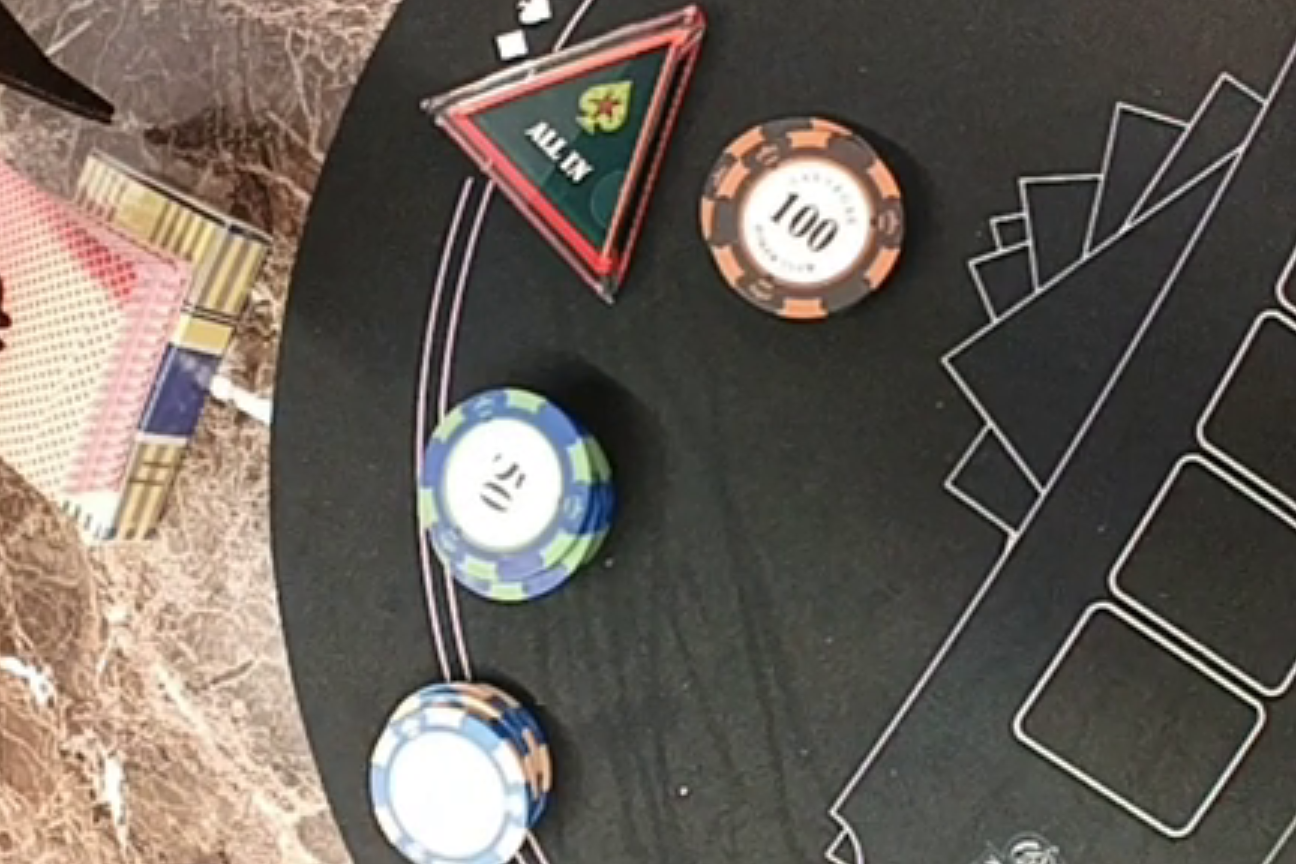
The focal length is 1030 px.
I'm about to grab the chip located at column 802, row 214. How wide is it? About 4.0 centimeters.
